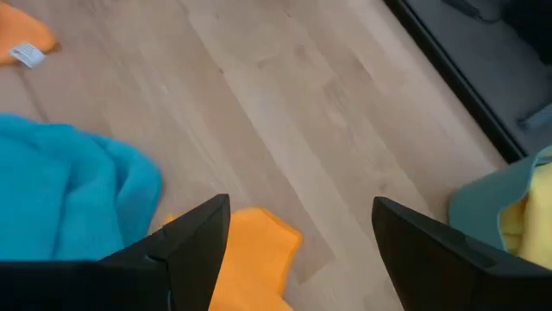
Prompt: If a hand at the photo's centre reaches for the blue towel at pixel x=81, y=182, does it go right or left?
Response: left

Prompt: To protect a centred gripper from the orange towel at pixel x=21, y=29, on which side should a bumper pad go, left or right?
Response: left

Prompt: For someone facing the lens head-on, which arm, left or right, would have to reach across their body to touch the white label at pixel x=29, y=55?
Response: left

